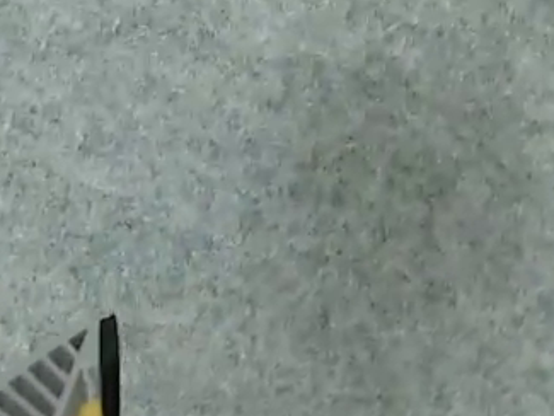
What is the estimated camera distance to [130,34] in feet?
0.93

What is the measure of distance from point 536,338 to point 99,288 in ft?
0.62

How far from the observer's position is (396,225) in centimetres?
32.3

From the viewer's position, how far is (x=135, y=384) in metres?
0.28

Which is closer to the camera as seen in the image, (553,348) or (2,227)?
(2,227)

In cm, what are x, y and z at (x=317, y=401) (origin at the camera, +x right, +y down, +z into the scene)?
(1.6, 7.7, 30.8)

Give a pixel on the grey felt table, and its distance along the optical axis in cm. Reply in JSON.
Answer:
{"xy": [307, 74], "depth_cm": 31.0}

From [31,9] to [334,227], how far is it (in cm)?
14.3

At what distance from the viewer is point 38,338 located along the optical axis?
0.27 meters

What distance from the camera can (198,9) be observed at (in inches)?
11.61

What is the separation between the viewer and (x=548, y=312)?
0.35m

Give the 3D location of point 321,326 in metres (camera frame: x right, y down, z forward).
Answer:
(0.017, 0.047, 0.310)

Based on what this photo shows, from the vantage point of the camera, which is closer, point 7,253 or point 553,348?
point 7,253

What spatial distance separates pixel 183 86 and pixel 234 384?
0.381 ft

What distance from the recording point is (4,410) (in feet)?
0.33

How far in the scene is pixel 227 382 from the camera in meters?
0.29
